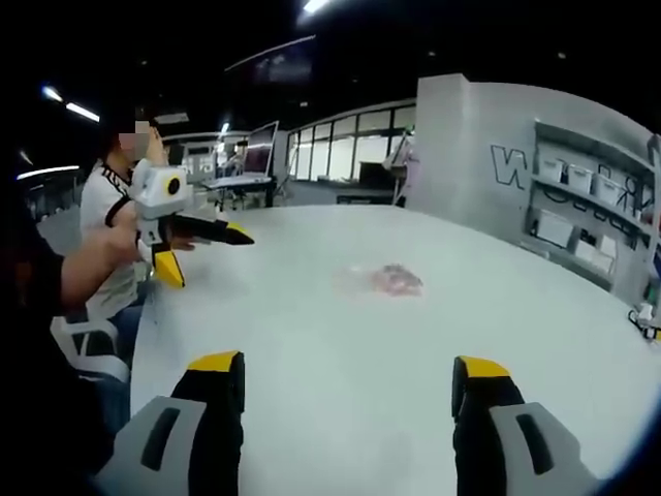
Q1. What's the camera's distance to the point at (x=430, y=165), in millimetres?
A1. Approximately 2471 mm.

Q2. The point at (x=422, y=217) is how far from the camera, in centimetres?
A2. Approximately 114 cm.

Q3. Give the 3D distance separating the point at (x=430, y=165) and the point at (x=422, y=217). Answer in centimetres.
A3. Approximately 177 cm.

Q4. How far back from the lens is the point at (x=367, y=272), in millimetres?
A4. Approximately 414 mm.

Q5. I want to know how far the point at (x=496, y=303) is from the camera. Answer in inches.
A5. Approximately 13 in.

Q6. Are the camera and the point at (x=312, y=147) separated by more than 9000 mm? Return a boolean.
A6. False

